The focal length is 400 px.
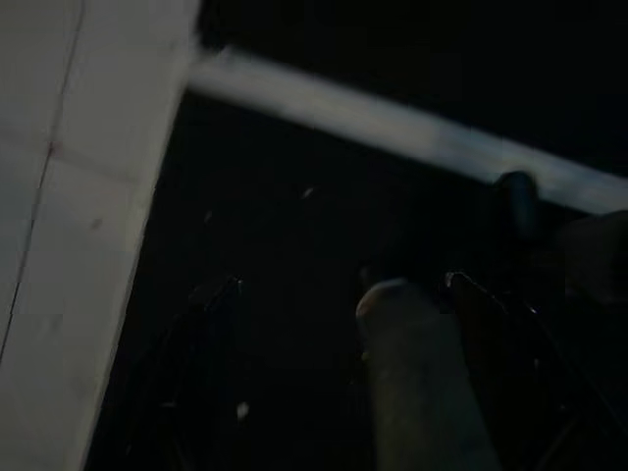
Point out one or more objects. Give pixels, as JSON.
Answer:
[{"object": "pale strip", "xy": [392, 122]}]

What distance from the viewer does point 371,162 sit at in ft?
1.855

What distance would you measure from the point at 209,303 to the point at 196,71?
56.0cm

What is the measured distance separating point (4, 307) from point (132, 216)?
28.3cm

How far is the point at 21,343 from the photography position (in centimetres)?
65.4

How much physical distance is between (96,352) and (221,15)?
21.45 inches

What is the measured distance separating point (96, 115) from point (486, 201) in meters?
0.589

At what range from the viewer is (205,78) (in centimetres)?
56.7

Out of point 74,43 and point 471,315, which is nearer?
point 471,315

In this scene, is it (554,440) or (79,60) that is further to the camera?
(79,60)

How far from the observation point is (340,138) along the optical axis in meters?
0.563

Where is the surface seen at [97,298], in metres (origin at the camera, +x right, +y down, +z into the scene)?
(-0.343, 0.100, 0.621)

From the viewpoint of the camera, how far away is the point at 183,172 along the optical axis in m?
0.586

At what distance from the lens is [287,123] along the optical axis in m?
0.564

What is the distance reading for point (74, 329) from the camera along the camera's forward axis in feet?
2.079

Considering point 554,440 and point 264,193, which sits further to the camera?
point 264,193

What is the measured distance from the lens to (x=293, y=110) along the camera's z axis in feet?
1.839

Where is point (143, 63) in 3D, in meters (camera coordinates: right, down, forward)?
(-0.253, -0.250, 0.580)
